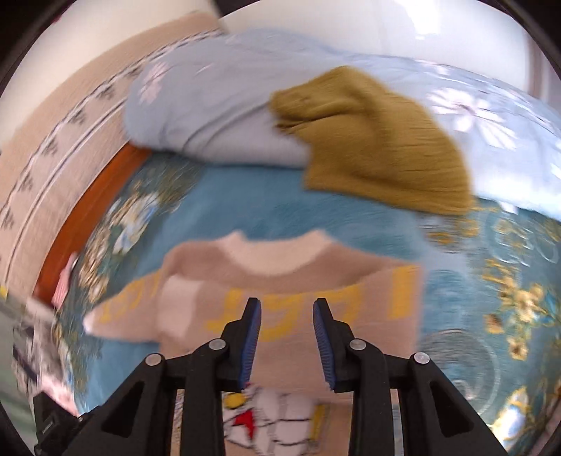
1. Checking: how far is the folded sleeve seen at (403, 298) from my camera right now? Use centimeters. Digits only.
16.7
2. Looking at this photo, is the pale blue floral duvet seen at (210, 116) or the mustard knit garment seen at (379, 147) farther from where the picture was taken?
pale blue floral duvet
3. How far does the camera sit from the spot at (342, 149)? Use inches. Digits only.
11.6
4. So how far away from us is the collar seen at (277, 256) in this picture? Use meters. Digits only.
0.263
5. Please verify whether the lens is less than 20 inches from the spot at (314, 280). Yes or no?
Yes.
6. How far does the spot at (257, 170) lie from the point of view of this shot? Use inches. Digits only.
16.0
